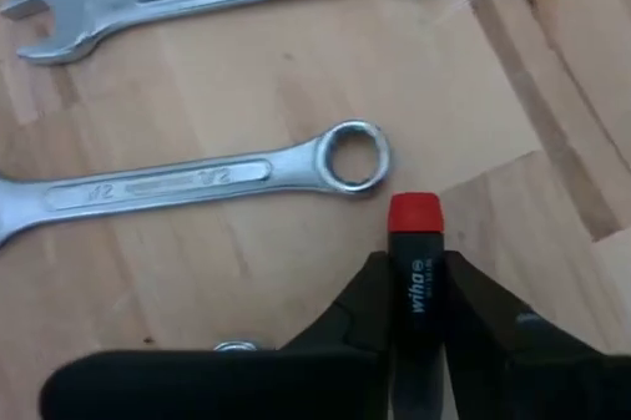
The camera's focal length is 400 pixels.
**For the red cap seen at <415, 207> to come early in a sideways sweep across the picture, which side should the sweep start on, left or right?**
right

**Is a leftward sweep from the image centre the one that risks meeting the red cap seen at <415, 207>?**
no

